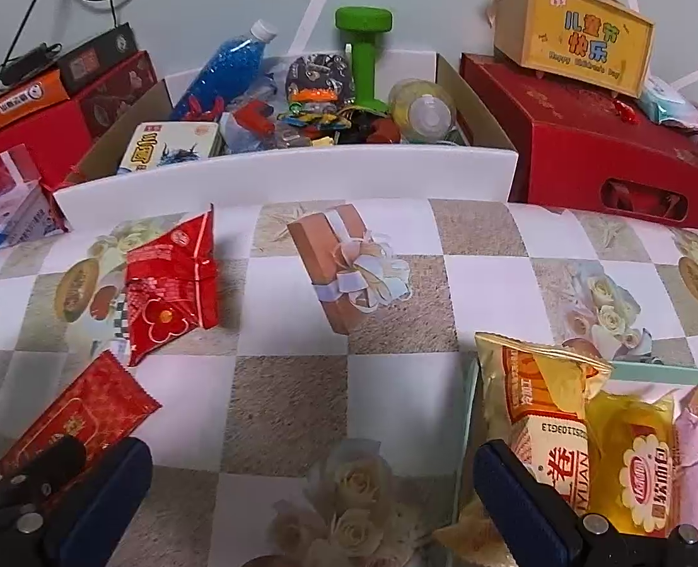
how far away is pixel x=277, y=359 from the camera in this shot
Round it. Around 0.20 m.
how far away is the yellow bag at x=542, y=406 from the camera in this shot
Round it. Around 0.12 m.
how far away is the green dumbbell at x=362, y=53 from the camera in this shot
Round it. Around 0.45 m.
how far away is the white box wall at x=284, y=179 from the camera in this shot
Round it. Around 0.29 m.
